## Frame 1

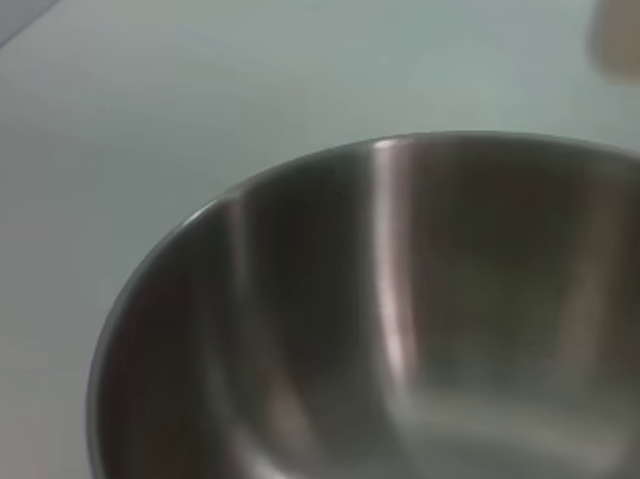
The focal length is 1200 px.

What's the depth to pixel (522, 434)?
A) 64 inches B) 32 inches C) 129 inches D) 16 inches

D

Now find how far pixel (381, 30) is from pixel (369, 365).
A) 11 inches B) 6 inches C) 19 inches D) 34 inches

A

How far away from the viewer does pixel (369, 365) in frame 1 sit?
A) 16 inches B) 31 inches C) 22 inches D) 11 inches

A

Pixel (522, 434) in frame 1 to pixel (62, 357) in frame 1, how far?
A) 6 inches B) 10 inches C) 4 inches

A

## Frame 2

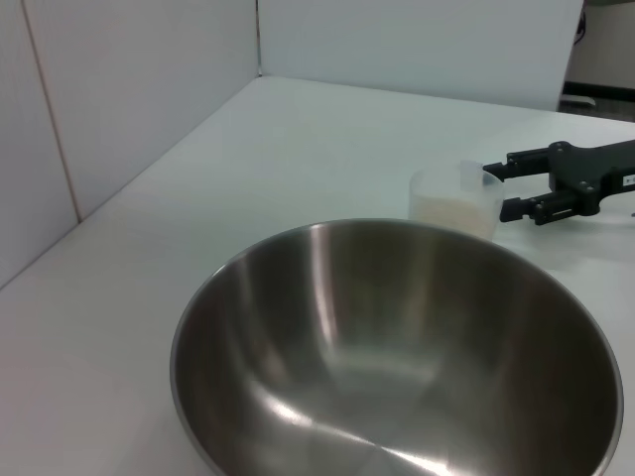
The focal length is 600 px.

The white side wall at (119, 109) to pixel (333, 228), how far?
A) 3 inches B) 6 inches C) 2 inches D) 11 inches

D

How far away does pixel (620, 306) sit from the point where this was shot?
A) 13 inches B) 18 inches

B

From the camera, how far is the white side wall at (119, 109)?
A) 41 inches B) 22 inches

B

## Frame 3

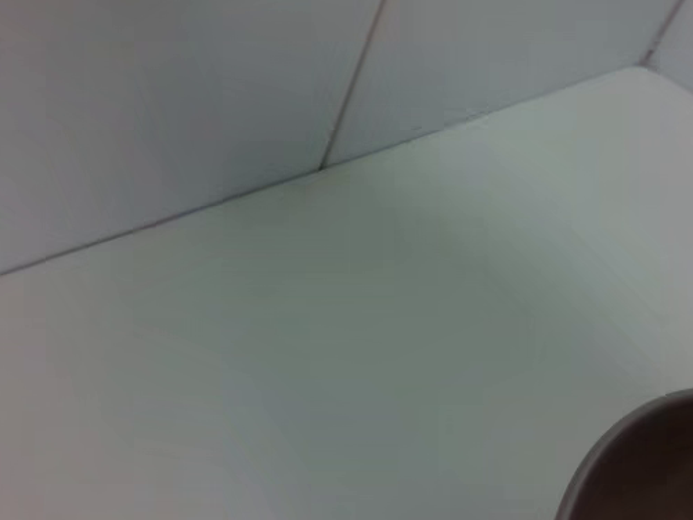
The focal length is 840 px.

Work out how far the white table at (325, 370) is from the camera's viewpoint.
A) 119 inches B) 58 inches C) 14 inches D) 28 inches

C

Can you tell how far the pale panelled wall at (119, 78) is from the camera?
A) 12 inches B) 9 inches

A

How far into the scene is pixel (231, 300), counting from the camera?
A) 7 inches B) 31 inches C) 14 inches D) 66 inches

C

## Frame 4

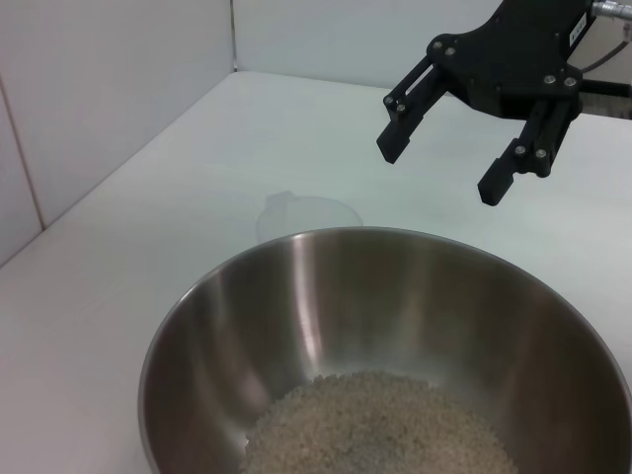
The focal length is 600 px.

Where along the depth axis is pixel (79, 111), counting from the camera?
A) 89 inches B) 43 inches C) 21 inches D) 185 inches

C

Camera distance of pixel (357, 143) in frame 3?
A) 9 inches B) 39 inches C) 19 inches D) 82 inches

C

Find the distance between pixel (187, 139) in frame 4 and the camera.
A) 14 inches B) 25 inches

B

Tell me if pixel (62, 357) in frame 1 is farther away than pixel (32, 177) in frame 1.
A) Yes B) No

B

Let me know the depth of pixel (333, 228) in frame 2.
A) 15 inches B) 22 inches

A

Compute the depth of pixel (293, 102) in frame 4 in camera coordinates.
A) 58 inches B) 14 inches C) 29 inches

C

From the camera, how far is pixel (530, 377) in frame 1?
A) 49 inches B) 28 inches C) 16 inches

C

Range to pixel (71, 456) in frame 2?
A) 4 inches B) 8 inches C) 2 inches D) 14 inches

D

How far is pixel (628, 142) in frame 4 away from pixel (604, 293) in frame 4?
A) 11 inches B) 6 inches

A

